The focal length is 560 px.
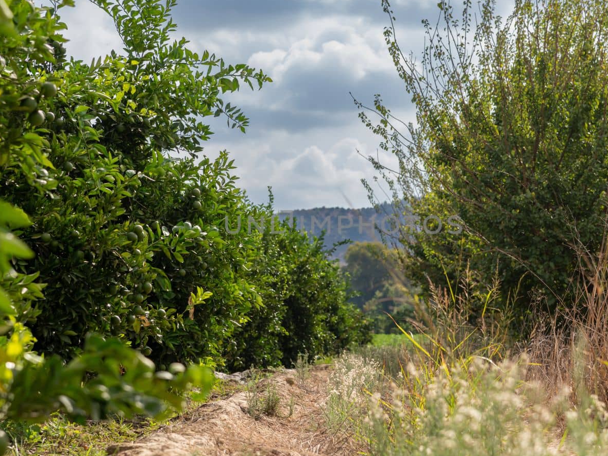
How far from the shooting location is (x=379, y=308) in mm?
35871

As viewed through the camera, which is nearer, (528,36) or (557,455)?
(557,455)

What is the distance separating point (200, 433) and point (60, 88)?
225 cm

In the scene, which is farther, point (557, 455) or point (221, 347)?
point (221, 347)

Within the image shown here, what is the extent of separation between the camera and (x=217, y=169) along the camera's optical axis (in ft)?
15.6

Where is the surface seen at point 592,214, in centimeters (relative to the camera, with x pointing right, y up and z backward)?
(353, 16, -667)

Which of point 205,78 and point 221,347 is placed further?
point 221,347

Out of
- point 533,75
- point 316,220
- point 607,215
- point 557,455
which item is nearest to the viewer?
point 557,455

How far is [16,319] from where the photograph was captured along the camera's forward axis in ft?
8.13

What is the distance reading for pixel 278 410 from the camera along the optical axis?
15.3 feet

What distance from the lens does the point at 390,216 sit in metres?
9.76

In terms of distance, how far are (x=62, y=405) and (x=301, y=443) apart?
237 centimetres

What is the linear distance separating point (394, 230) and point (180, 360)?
5.51 meters

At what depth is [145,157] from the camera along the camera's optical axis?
4.55 m

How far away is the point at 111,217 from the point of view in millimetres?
3478

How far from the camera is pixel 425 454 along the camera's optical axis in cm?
235

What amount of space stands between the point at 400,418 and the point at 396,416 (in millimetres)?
160

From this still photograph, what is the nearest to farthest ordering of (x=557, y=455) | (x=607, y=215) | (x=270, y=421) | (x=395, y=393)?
(x=557, y=455) < (x=395, y=393) < (x=270, y=421) < (x=607, y=215)

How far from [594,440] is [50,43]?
11.0 feet

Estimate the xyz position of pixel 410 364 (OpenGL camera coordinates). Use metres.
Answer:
(0.58, -0.73, -3.01)

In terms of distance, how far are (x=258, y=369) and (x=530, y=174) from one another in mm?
4387

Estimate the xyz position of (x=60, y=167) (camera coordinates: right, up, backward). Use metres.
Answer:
(-1.42, 0.36, -3.40)

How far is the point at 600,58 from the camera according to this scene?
762cm
